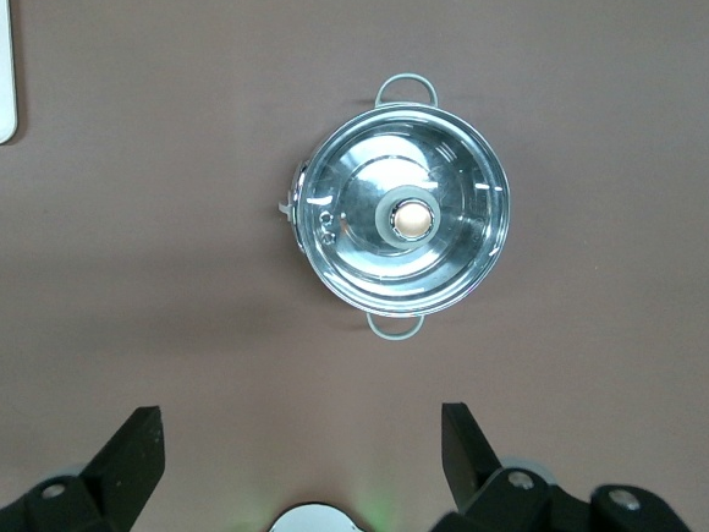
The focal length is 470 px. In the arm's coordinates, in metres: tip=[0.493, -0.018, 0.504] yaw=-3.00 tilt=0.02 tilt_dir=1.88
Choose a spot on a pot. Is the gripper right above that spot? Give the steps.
Pot: pixel (397, 210)
Where the gripper would land: (320, 245)
Error right in the image ≈ 0.081 m
Error up in the image ≈ 0.043 m
Image right, in the arm's axes = (cos(yaw), sin(yaw)) = (cos(-3.00), sin(-3.00)) = (-0.990, -0.141)
Image up, in the arm's axes = (-sin(yaw), cos(yaw)) = (0.141, -0.990)
Move = error right * image right + error up * image up = 0.081 * (-0.990, -0.141) + 0.043 * (0.141, -0.990) = (-0.074, -0.054) m
Goal = tip + move = (0.493, -0.018) + (-0.074, -0.054) = (0.419, -0.072) m
Length of the move = sqrt((-0.074)^2 + (-0.054)^2) = 0.092 m
Lined up (within 0.02 m)? 0.092 >= 0.02, so no
